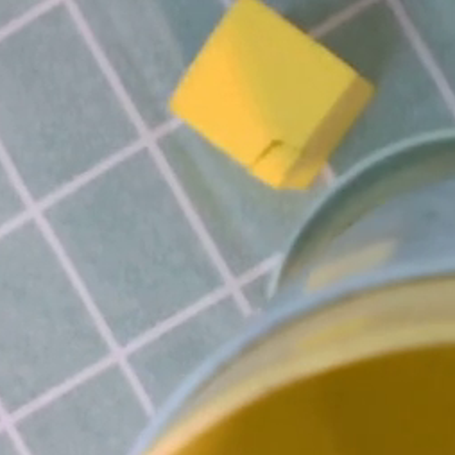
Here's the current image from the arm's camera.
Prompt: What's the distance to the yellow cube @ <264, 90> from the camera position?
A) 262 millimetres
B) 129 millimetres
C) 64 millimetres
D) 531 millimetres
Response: A

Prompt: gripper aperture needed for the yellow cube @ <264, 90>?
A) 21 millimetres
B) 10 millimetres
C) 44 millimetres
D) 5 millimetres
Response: C

